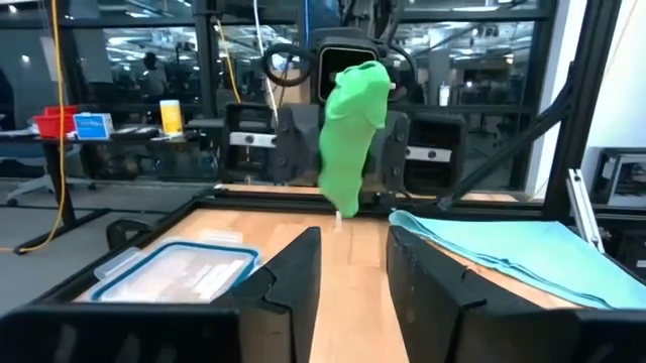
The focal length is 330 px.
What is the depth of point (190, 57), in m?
3.296
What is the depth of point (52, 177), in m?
2.313
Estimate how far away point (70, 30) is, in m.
3.302
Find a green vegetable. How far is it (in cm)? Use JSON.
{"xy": [353, 132], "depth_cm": 14.9}
